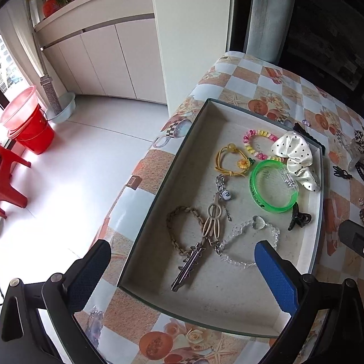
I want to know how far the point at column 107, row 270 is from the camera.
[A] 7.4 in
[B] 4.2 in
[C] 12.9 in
A
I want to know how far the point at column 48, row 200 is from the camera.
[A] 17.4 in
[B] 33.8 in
B
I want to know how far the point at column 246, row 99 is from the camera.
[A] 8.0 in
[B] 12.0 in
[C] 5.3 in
B
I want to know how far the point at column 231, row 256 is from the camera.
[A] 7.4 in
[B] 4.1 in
A
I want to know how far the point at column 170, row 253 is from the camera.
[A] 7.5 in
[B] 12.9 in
A
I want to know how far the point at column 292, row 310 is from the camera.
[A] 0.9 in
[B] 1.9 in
B
